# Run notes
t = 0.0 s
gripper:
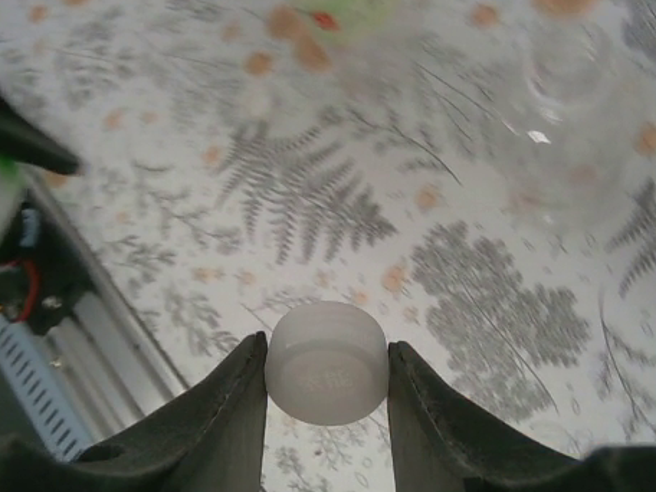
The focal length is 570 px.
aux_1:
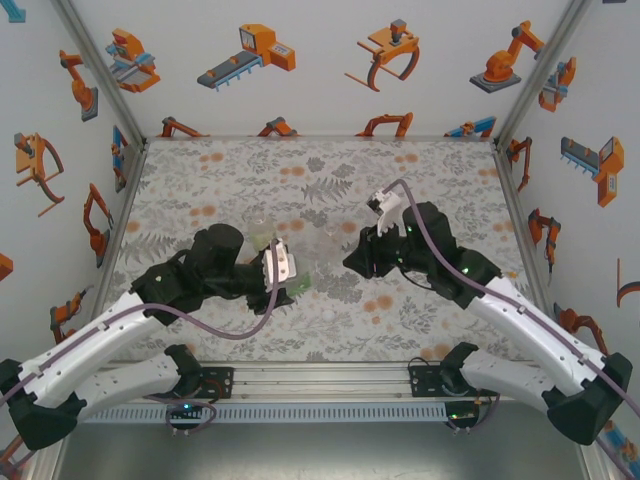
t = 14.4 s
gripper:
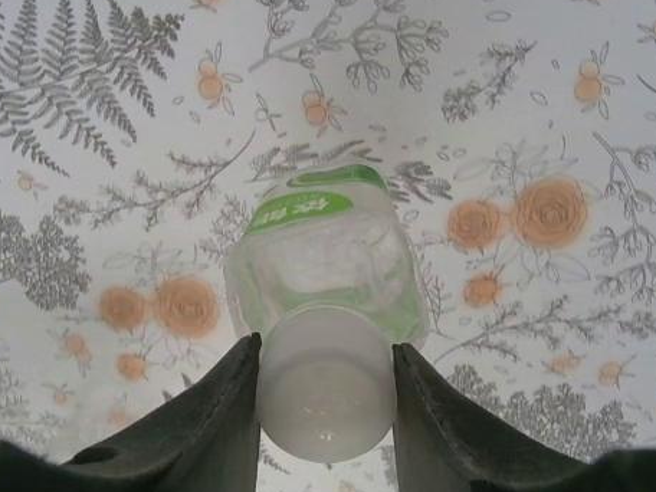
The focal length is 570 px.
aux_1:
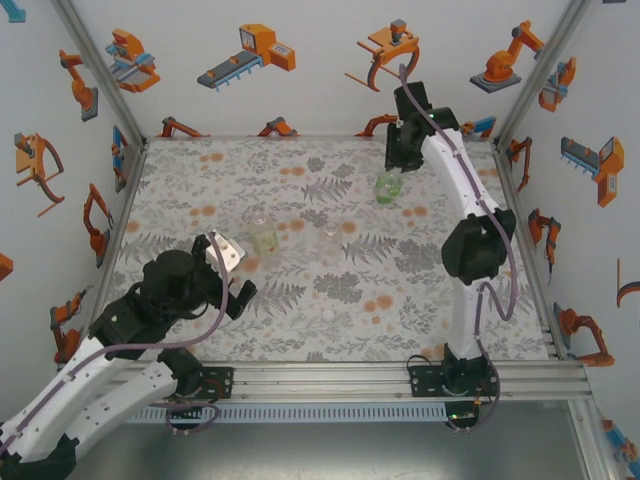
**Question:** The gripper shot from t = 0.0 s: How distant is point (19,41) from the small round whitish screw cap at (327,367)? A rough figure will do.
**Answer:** Estimated: 594 millimetres.

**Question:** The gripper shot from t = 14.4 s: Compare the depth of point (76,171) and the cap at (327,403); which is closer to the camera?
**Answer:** The cap at (327,403) is closer to the camera.

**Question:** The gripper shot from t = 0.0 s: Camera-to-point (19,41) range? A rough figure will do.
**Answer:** Its depth is about 582 millimetres.

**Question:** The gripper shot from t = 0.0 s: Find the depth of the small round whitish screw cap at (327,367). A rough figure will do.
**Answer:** Roughly 133 millimetres from the viewpoint.

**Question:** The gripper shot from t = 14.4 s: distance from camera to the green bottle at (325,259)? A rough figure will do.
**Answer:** Roughly 161 millimetres.

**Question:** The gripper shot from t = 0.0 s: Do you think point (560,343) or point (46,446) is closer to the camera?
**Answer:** Point (560,343).

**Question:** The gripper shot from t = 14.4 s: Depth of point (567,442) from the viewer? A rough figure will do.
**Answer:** Its depth is about 342 millimetres.

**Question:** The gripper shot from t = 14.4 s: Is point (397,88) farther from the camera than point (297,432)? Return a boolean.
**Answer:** true

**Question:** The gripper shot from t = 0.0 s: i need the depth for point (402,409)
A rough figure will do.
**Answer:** Somewhere near 111 millimetres.

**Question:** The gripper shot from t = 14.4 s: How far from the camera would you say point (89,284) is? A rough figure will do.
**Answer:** It's about 344 millimetres away.

